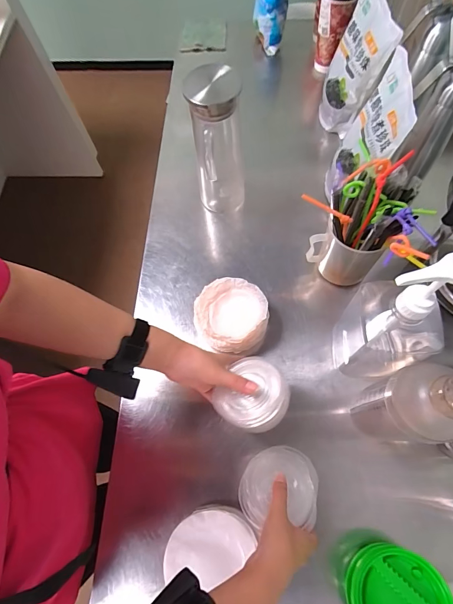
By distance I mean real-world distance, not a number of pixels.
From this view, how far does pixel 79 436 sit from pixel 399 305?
1.680 ft

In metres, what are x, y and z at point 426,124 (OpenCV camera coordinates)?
(0.375, -0.331, 0.631)

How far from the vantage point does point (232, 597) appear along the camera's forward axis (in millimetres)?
332

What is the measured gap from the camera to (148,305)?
26.98 inches

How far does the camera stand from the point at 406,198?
52.7 centimetres

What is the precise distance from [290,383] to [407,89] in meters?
0.54

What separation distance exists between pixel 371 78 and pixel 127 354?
726 mm

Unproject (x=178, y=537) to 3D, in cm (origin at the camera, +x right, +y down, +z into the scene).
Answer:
(-7.4, 36.5, 50.2)

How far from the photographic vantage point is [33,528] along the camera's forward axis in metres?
0.37

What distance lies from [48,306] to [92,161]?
1.79 m

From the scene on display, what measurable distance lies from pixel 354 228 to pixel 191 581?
566 mm

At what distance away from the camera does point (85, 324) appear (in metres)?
0.42

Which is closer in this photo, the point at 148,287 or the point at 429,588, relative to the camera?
the point at 429,588

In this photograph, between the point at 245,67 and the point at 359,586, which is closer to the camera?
the point at 359,586

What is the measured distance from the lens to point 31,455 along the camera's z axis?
40.8 centimetres

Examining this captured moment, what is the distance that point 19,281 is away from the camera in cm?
37.6

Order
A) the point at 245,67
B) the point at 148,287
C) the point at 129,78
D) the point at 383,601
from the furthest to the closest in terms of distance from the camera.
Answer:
the point at 129,78 > the point at 245,67 > the point at 148,287 > the point at 383,601

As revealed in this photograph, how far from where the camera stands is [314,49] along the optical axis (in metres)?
0.94

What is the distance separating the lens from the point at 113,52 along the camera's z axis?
7.233 ft

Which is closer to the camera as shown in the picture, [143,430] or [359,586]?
[359,586]

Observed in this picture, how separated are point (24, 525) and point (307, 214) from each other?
2.240 ft

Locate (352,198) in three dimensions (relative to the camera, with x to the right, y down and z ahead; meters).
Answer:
(0.208, -0.170, 0.551)

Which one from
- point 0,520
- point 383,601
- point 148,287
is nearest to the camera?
point 0,520
